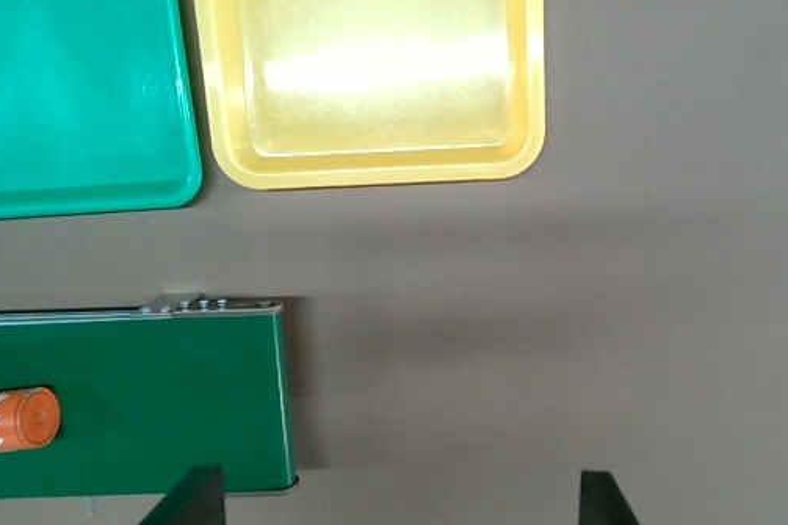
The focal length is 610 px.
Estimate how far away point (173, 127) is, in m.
0.501
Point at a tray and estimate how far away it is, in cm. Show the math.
Location: (372, 22)
Endpoints: (199, 36), (542, 36)
Size in the image = 542 − 199 = 343 px
True size ≈ 26.7 cm
Depth = focal length × true size / size in the image = 610 × 26.7 / 343 = 47.5 cm
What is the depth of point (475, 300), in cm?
53.5
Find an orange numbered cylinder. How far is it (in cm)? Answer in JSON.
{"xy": [16, 419], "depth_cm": 44.6}
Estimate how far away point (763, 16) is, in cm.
49.0
